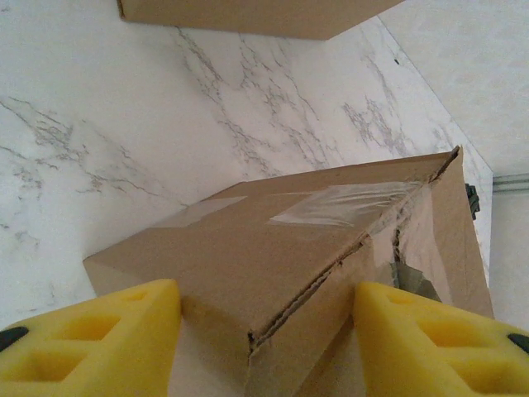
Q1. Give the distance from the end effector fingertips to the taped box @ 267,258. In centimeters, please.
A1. 1.2 centimeters.

